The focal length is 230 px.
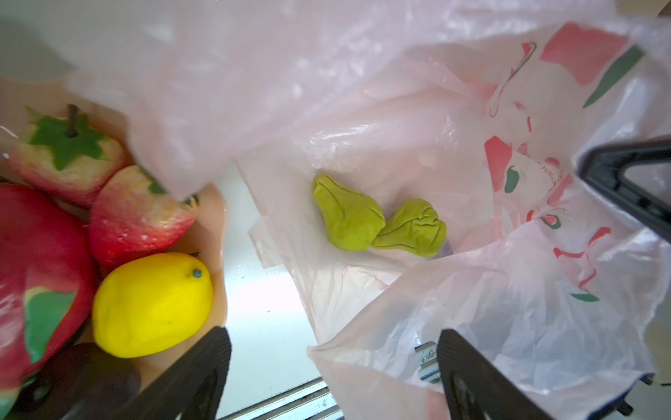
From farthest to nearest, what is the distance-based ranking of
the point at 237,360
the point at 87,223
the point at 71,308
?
the point at 237,360 → the point at 87,223 → the point at 71,308

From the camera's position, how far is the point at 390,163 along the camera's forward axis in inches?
11.95

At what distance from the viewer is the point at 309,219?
27.3 cm

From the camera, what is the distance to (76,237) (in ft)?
0.530

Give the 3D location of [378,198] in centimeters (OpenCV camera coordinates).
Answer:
(5.7, -1.2, 30.2)

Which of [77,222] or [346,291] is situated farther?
[346,291]

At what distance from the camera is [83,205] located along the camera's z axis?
6.49 inches

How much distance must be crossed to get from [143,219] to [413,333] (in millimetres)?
207

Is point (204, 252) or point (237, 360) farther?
point (237, 360)

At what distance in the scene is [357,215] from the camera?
236mm

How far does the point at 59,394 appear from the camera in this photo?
138 mm

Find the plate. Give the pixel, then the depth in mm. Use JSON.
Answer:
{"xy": [219, 225], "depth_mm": 187}

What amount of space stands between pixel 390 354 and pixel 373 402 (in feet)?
0.103

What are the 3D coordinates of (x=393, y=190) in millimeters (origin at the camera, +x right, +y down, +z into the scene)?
(78, -22, 309)

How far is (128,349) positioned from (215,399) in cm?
11.2

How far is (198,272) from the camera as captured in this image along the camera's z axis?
164mm

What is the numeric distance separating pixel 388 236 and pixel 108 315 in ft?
0.828

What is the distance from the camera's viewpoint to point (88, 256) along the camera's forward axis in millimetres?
168
